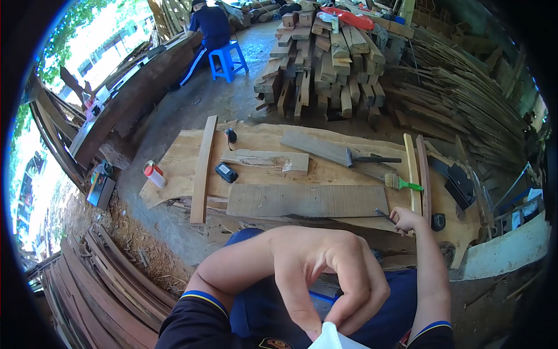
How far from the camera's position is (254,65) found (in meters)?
1.913

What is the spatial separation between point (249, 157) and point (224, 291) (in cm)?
56.0

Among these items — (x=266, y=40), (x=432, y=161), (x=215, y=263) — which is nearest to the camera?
(x=215, y=263)

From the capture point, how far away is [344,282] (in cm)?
10.7

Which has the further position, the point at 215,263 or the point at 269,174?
the point at 269,174

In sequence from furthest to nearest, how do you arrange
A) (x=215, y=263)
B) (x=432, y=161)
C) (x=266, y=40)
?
(x=266, y=40)
(x=432, y=161)
(x=215, y=263)

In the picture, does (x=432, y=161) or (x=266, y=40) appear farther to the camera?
(x=266, y=40)

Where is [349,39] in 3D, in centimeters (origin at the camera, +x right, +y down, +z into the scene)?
(49.2, -102.1, 93.2)

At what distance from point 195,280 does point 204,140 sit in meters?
0.688

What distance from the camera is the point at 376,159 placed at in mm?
705

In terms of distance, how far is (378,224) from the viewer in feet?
1.922

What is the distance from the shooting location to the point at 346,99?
1128mm

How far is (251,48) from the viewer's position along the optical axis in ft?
7.281

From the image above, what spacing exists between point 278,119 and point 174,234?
48.06 inches

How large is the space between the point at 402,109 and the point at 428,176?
1091 mm

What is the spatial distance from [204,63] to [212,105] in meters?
0.623

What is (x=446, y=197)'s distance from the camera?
1.842 feet

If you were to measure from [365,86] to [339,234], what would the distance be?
1.404 m

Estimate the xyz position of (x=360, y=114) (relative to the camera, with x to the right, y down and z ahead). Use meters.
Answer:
(0.632, -0.534, 1.274)

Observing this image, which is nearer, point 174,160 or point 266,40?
point 174,160

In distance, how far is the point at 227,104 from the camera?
5.272 ft

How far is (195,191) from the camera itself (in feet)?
2.141

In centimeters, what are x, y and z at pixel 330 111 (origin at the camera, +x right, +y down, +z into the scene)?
(39.1, -56.4, 134.8)
